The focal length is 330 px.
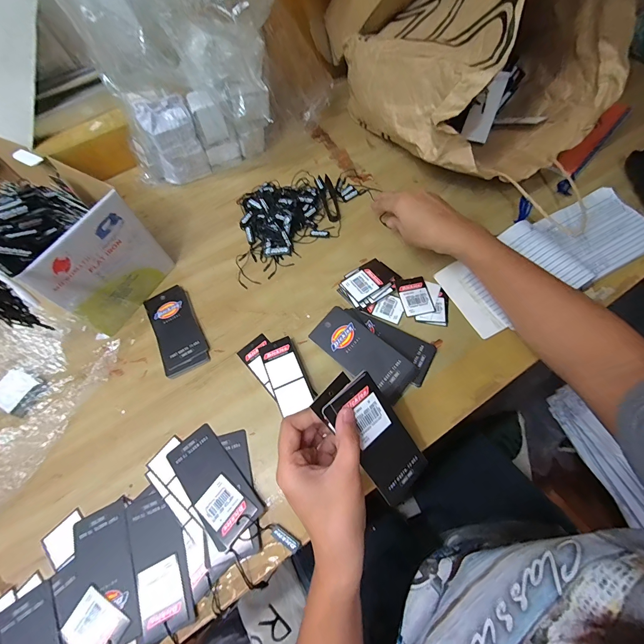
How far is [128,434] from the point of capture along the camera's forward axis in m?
0.354

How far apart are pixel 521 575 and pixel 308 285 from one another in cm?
33.6

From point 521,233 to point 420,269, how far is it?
125 mm

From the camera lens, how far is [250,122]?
0.484m

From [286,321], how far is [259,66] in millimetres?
353

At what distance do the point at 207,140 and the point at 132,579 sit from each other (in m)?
0.529

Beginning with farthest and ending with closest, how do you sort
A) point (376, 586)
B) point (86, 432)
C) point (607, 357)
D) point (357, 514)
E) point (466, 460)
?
point (466, 460) → point (376, 586) → point (86, 432) → point (607, 357) → point (357, 514)

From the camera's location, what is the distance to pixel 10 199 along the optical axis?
1.035ft

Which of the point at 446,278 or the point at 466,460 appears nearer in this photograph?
the point at 446,278

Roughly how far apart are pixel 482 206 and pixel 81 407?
582mm

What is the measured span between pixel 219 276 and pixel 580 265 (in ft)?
1.435

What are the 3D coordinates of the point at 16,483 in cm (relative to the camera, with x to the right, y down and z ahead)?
(-31.5, 16.5, 34.3)

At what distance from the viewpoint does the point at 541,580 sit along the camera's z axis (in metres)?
0.219

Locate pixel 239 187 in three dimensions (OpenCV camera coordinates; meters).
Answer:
(-0.130, -0.213, 0.508)

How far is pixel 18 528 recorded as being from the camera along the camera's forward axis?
1.067ft

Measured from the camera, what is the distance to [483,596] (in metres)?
0.237

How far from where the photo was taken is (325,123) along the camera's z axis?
0.575 metres

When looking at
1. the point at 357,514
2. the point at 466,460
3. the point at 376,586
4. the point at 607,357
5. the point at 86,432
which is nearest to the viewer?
the point at 357,514

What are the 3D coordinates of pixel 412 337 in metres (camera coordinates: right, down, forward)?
(0.105, 0.017, 0.377)

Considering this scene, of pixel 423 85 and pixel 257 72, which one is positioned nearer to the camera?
pixel 423 85

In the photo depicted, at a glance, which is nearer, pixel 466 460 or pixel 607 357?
pixel 607 357

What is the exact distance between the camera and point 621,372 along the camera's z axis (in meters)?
0.288

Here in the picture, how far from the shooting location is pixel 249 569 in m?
0.295
